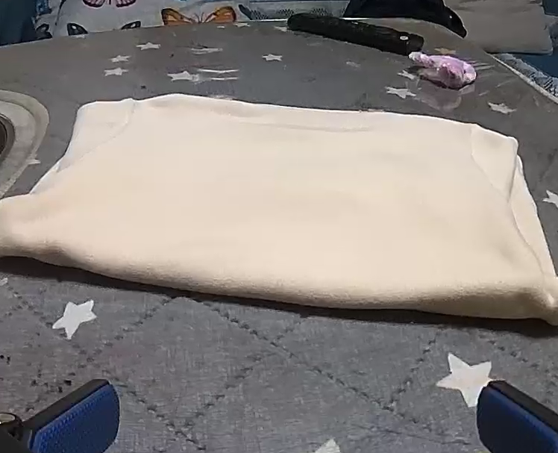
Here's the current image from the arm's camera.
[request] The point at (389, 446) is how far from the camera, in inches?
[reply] approx. 6.9 in
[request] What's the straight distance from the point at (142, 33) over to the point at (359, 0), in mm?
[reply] approx. 1320 mm
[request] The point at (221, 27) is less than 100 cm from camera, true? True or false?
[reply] true
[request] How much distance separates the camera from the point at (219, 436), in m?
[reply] approx. 0.181 m
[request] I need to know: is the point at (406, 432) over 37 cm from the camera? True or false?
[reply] false
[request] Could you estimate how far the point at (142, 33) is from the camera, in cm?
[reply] approx. 63.9 cm
